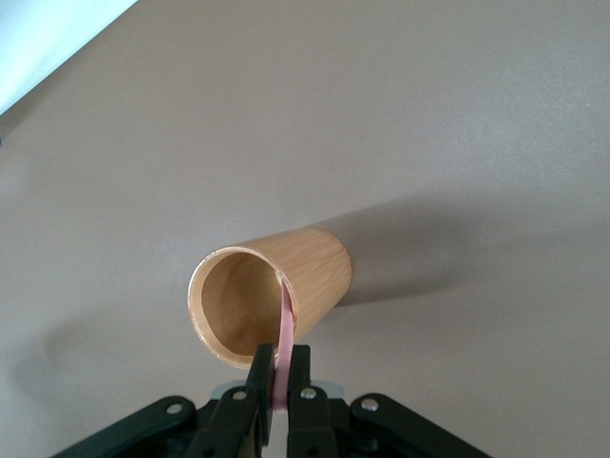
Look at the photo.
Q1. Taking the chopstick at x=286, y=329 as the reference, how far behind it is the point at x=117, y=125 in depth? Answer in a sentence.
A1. The extra depth of the point at x=117, y=125 over the chopstick at x=286, y=329 is 24.5 cm.

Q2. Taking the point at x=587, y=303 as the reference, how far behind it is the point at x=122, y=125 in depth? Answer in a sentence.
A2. The extra depth of the point at x=122, y=125 over the point at x=587, y=303 is 16.3 cm.

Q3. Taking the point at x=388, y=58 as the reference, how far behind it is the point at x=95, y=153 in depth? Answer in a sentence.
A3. The extra depth of the point at x=95, y=153 over the point at x=388, y=58 is 15.1 cm.

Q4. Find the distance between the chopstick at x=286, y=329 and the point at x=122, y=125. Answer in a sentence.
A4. distance from the chopstick at x=286, y=329 to the point at x=122, y=125 is roughly 36.3 cm

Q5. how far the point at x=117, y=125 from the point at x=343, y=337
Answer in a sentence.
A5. A straight line from the point at x=117, y=125 to the point at x=343, y=337 would be 35.4 cm long.

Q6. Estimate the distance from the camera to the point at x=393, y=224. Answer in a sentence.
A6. Along the camera's viewing axis, the point at x=393, y=224 is 31.8 cm out.

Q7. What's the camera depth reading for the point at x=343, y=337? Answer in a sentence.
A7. From where the picture was taken, the point at x=343, y=337 is about 34.9 cm away.

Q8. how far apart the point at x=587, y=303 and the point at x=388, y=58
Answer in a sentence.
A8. A string stretched from the point at x=587, y=303 to the point at x=388, y=58 would measure 24.3 cm.

